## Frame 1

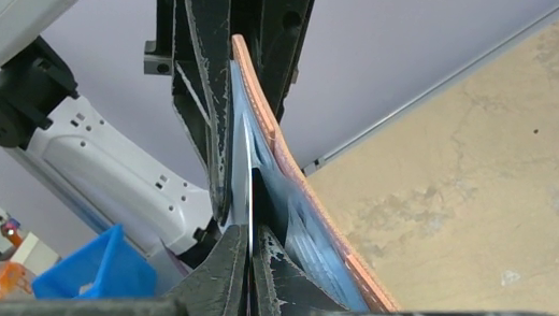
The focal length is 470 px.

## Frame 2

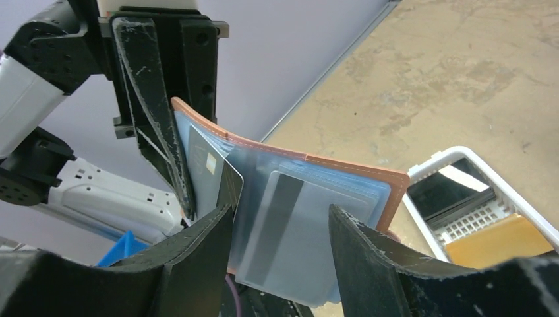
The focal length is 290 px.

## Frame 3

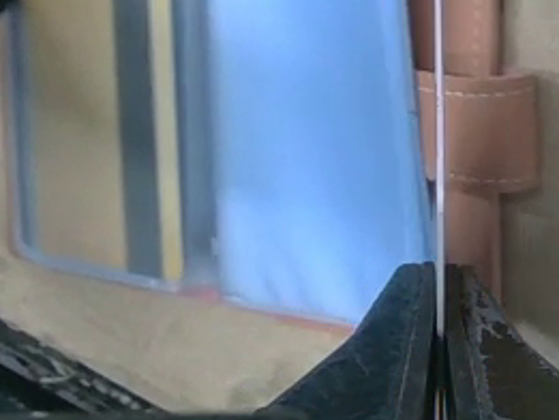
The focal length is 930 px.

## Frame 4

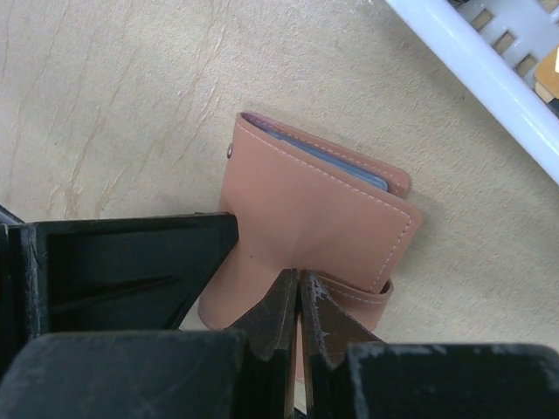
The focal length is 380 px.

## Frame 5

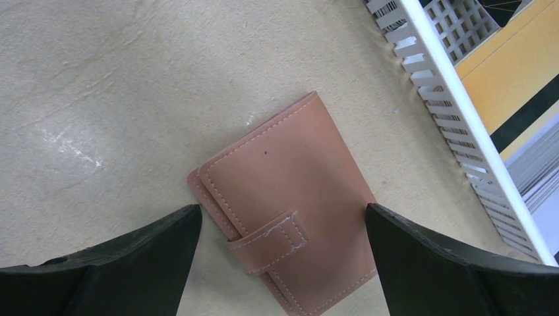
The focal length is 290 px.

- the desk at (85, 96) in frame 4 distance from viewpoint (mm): 195
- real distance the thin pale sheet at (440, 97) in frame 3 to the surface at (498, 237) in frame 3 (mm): 32
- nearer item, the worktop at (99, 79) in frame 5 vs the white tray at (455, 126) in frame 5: worktop
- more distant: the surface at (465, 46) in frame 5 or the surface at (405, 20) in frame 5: surface at (465, 46) in frame 5
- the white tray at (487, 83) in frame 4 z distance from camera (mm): 83
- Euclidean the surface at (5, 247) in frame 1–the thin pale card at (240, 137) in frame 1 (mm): 1564
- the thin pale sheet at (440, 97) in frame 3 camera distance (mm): 174
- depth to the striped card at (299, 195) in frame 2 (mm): 149
